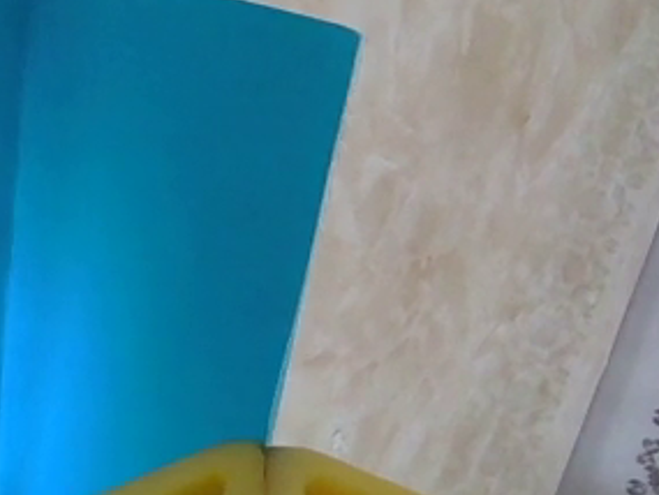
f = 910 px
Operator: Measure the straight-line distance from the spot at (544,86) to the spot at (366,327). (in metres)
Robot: 0.146
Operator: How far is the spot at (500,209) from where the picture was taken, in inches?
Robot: 15.7
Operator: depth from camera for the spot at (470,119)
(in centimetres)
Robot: 33.7
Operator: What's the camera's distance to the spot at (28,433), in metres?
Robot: 0.169
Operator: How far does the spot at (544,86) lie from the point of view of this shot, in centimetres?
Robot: 39.5
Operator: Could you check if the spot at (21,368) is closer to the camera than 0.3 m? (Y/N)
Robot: Y.
